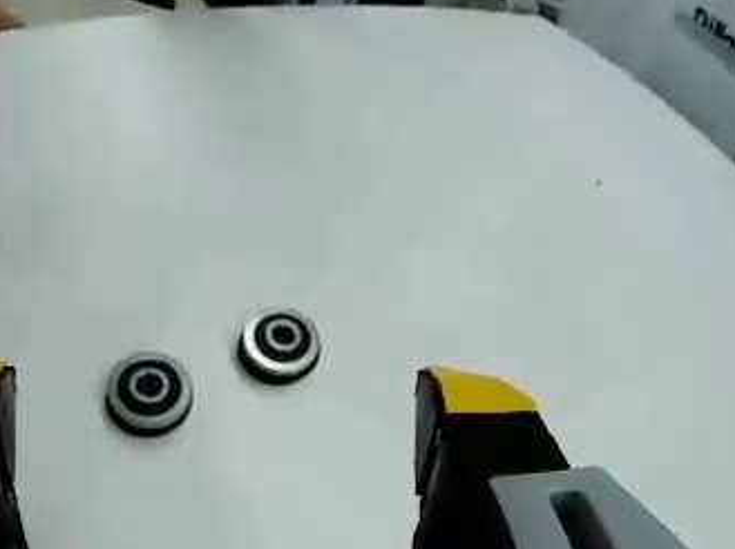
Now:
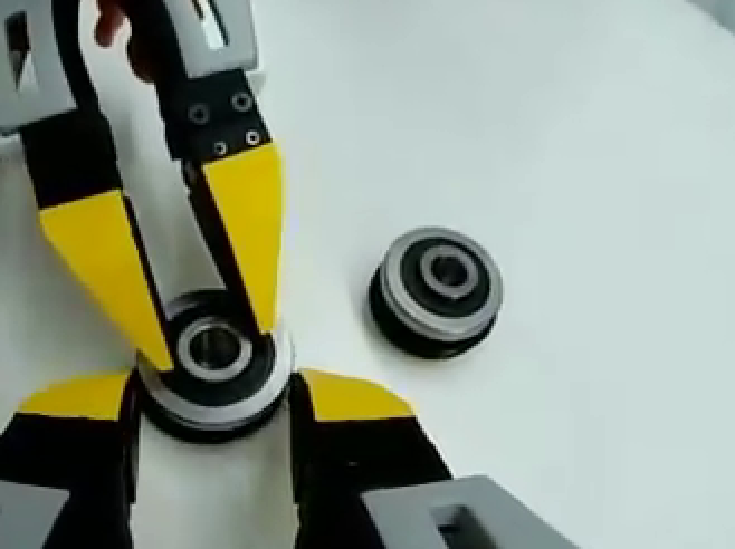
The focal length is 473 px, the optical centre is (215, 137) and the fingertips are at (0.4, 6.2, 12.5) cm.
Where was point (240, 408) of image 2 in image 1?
[166, 416]
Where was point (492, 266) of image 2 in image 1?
[313, 329]
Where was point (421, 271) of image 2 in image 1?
[265, 335]
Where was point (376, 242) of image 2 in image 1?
[242, 312]
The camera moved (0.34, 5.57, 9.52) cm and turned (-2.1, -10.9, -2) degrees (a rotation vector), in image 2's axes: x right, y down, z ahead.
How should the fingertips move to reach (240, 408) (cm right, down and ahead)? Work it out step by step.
Same point in image 1: (166, 416)
Lens distortion: too large to triangulate
Depth ≈ 10.3 cm
Right of the camera ≈ 0.6 cm
Down from the camera ≈ 6.7 cm
From the fingertips = (right, down, depth) - fingertips = (0.6, 6.7, 10.3) - (0.4, 6.2, 12.5) = (0.2, 0.5, -2.2) cm
Would closing now pinch that exact spot? yes
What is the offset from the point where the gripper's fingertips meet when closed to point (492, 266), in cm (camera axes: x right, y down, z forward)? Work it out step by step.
Same point in image 1: (313, 329)
Lens distortion: too large to triangulate
Depth ≈ 13.2 cm
Right of the camera ≈ 9.1 cm
Down from the camera ≈ 4.2 cm
From the fingertips = (right, down, depth) - fingertips = (9.1, 4.2, 13.2) - (0.4, 6.2, 12.5) = (8.7, -2.0, 0.7) cm
Would closing now pinch that exact spot? no
